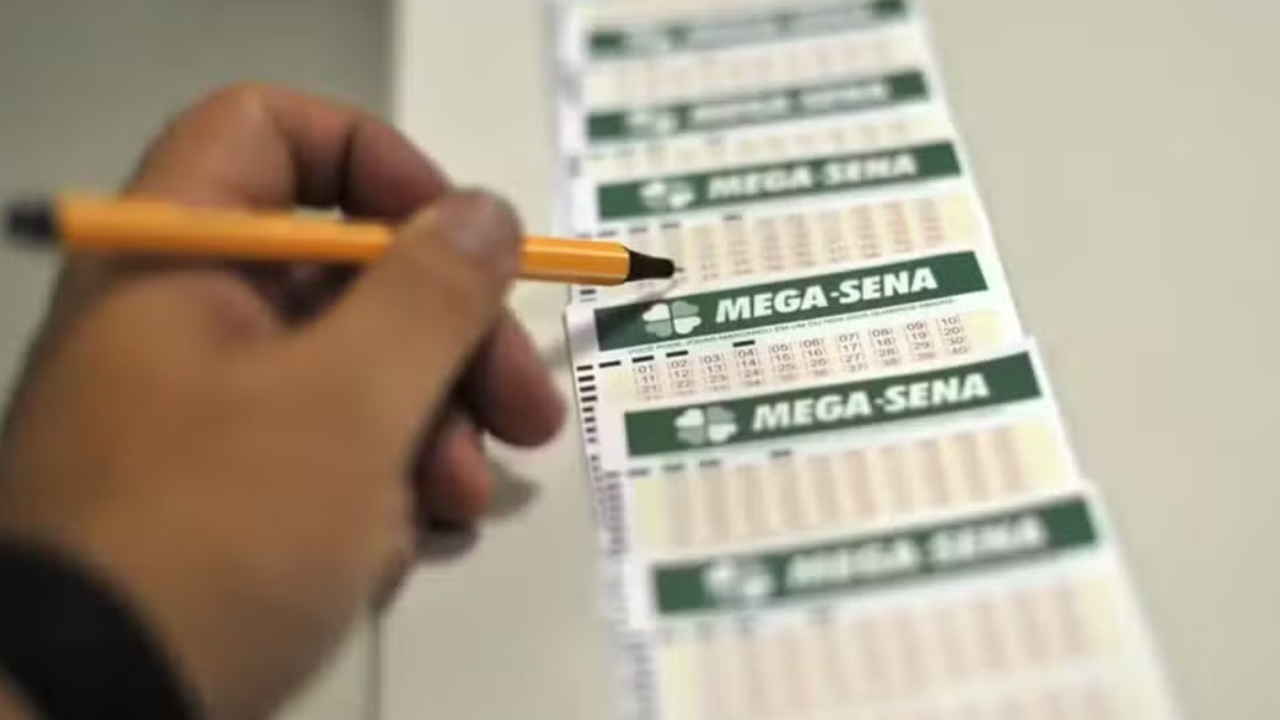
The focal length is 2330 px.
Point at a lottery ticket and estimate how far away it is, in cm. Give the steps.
Position in the image: (908, 626)
Endpoints: (620, 642), (1138, 616)
Size in the image = √((1138 - 620)² + (642 - 616)²) = 519 px
Actual size ≈ 8.1 cm
Depth = focal length · actual size / size in the image = 2330 · 8.1 / 519 = 36.4 cm
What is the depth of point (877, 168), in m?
0.43
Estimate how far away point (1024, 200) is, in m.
0.43
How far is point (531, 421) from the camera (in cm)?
39.2
